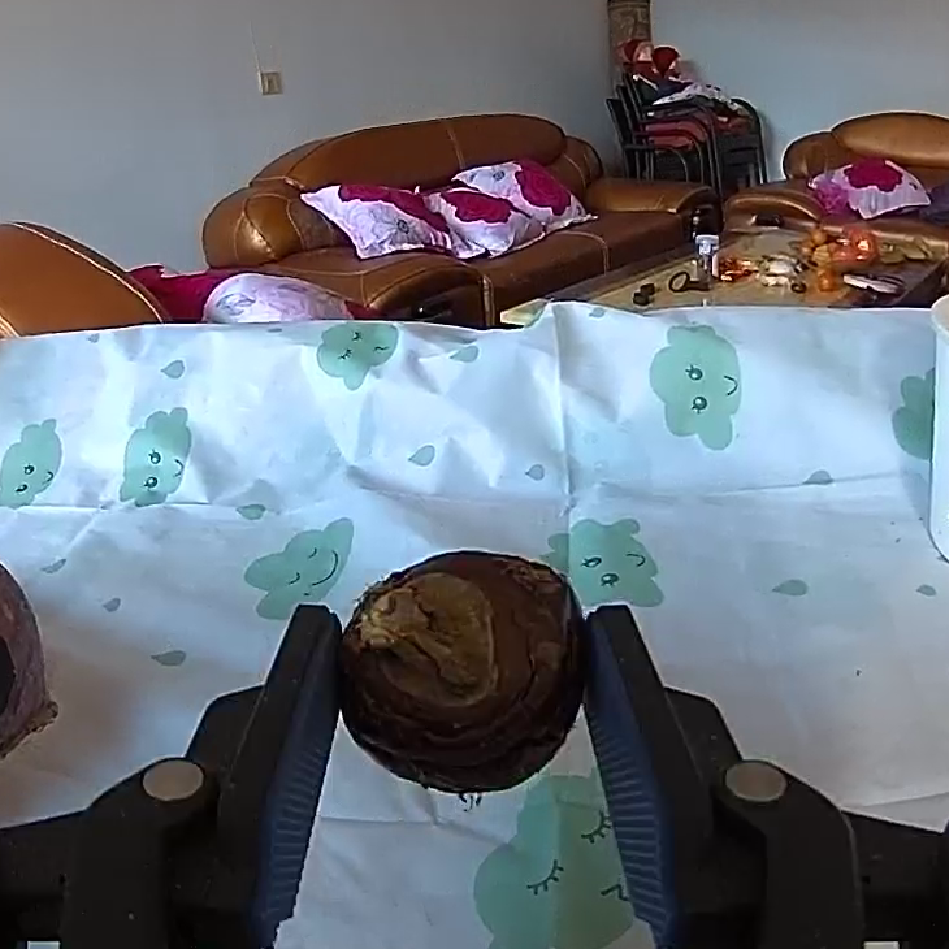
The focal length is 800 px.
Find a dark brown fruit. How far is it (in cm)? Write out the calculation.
Pixel: (463, 650)
Opposite edges: (341, 672), (583, 672)
Size in the image = 583 - 341 = 242 px
Actual size ≈ 3.4 cm
Distance from the camera = focal length · actual size / size in the image = 800 · 3.4 / 242 = 11.2 cm
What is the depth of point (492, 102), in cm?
369.6
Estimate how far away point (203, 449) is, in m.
0.408
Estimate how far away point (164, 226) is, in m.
2.631
